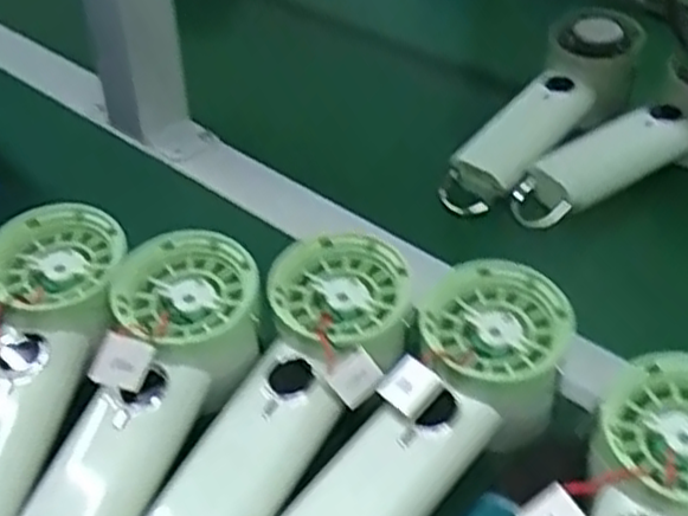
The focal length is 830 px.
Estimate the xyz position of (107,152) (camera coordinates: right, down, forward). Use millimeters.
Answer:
(-216, -97, 765)

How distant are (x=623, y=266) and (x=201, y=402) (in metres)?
0.306

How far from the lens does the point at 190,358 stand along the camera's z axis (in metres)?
0.354

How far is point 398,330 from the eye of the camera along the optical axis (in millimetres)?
356

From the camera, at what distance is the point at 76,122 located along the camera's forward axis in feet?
2.307

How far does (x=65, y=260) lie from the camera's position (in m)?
0.393

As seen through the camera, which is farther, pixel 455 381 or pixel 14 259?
pixel 14 259

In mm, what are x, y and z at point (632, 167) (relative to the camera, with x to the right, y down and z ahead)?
(178, -56, 512)

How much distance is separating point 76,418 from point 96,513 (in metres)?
0.046

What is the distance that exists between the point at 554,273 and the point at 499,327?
18.6 cm

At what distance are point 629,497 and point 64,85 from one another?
0.691 m

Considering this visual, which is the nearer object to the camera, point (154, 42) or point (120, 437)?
point (120, 437)

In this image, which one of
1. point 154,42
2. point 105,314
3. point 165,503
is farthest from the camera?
point 154,42

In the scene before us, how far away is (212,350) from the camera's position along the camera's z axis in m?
0.359

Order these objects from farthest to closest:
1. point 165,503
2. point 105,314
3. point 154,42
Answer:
1. point 154,42
2. point 105,314
3. point 165,503

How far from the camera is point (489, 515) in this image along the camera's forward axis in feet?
1.022

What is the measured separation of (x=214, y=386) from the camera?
363 mm

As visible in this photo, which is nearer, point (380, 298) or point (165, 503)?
point (165, 503)

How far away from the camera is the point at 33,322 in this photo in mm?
363

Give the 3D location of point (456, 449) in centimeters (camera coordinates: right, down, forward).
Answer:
(4.5, 7.7, 33.3)

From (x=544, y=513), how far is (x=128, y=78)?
1.203 feet

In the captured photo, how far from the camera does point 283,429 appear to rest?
13.42 inches

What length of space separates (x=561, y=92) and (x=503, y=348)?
0.265 metres
